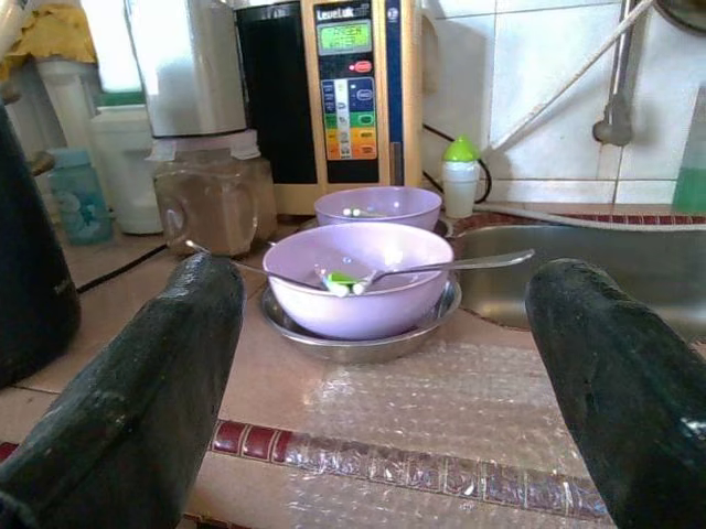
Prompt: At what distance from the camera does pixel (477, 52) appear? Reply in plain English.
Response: It's about 65.7 centimeters away.

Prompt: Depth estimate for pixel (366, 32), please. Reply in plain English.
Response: Somewhere near 52.9 centimeters.

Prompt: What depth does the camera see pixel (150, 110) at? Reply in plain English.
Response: The depth is 48.0 centimeters.

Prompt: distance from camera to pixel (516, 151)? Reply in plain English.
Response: Its depth is about 69.1 centimeters.

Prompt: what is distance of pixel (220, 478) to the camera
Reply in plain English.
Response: Around 28.0 centimeters.

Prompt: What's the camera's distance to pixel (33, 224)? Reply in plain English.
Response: The camera is 33.8 centimeters from pixel (33, 224).

